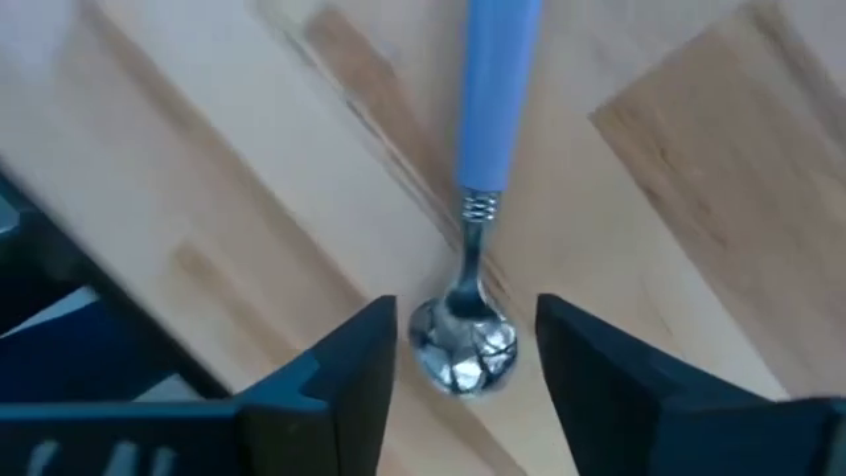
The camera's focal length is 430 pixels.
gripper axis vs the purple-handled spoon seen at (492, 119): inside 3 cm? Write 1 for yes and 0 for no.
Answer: 0
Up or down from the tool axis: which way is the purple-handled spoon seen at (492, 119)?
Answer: up
